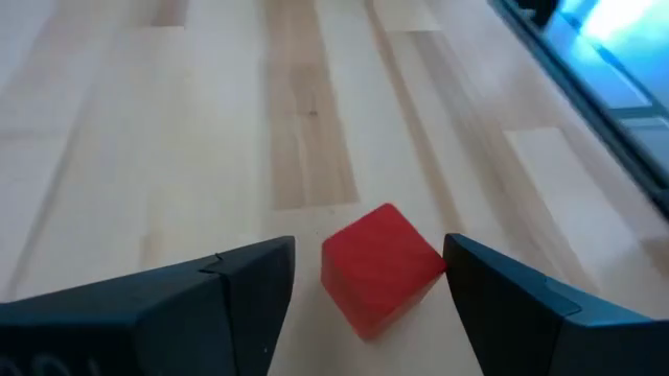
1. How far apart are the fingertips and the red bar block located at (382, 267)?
1.1 cm.
